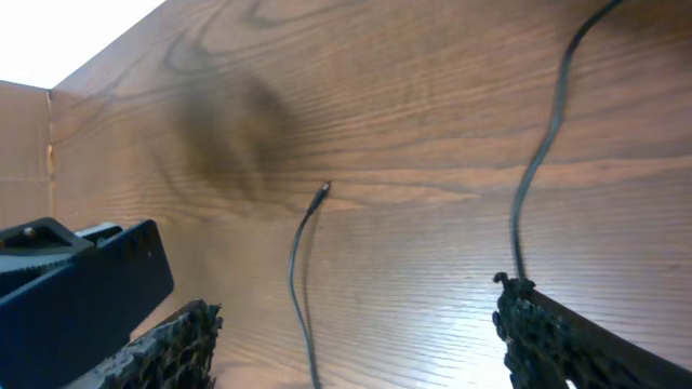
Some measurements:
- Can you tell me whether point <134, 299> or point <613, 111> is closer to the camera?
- Point <613, 111>.
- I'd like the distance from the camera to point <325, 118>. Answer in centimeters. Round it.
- Approx. 36 cm.
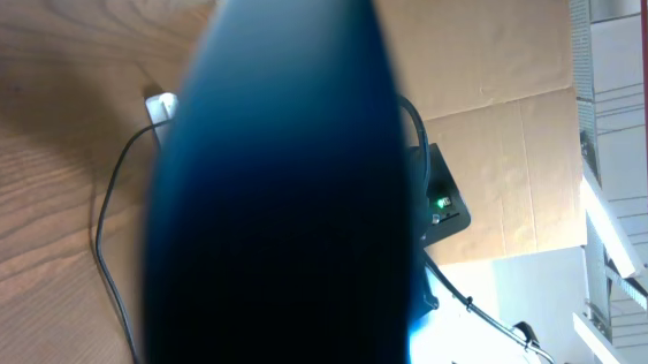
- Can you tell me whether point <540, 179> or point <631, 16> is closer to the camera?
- Point <540, 179>.
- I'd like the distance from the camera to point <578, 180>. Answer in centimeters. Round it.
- Approx. 88 cm.
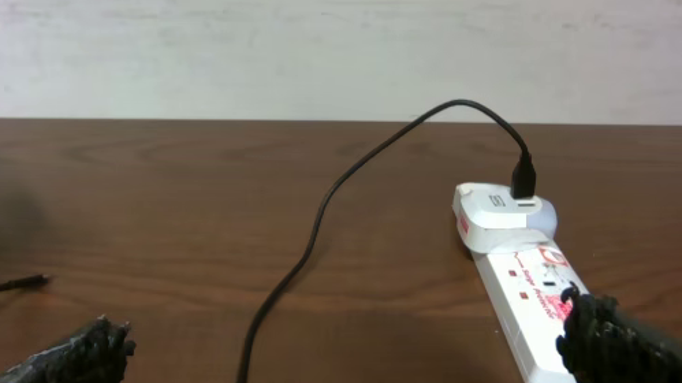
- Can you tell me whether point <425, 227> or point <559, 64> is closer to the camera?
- Point <425, 227>.
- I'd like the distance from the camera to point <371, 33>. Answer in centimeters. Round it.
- Approx. 55 cm.
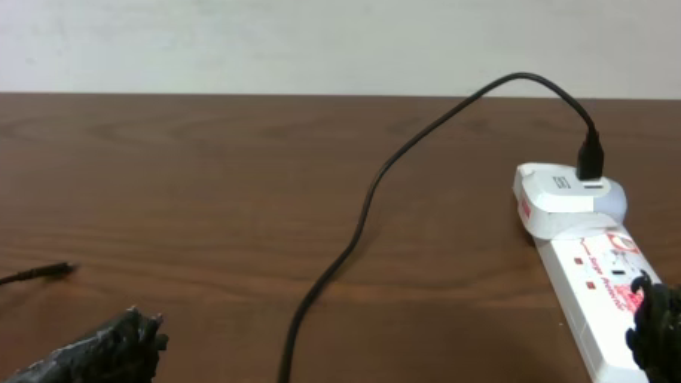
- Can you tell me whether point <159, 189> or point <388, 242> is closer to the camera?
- Point <388, 242>.
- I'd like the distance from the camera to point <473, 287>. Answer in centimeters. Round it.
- Approx. 33 cm.
